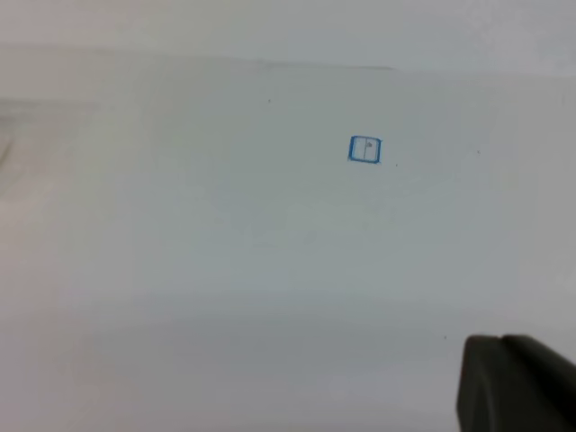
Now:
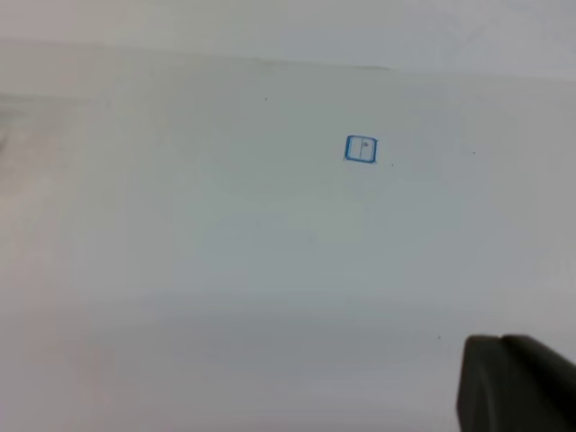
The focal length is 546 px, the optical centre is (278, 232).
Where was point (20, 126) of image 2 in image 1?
[20, 131]
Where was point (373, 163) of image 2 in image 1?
[377, 163]
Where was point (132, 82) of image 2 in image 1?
[133, 85]
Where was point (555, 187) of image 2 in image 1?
[562, 185]
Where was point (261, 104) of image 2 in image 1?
[263, 106]
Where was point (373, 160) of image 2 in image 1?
[377, 160]
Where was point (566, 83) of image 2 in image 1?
[571, 79]
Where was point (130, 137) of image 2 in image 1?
[130, 141]
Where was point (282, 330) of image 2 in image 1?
[286, 335]
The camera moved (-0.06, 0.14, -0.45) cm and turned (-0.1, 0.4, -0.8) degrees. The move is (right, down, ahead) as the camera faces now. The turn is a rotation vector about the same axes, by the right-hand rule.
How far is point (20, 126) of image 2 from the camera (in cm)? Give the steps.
In image 1: (20, 131)
Lens distortion: small
Without the rotation = (20, 131) rotated by (0.1, -0.4, 0.8) degrees = (17, 126)
Parallax in x = 17 - 20 = -3 px, too small to triangulate
Estimated depth ≈ 41.4 cm
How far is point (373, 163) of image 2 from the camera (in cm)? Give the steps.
In image 1: (377, 163)
Lens distortion: small
Without the rotation = (377, 163) rotated by (0.1, -0.4, 0.8) degrees = (374, 163)
Parallax in x = 374 - 373 = 1 px, too small to triangulate
Estimated depth ≈ 43.1 cm
